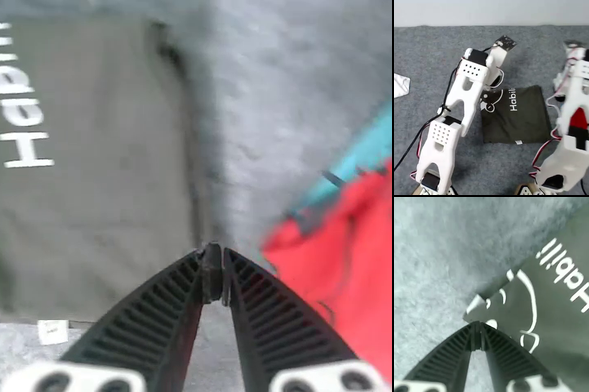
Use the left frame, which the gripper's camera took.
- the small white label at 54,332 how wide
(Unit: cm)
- 2.2 centimetres.
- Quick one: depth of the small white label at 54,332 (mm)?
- 254 millimetres.
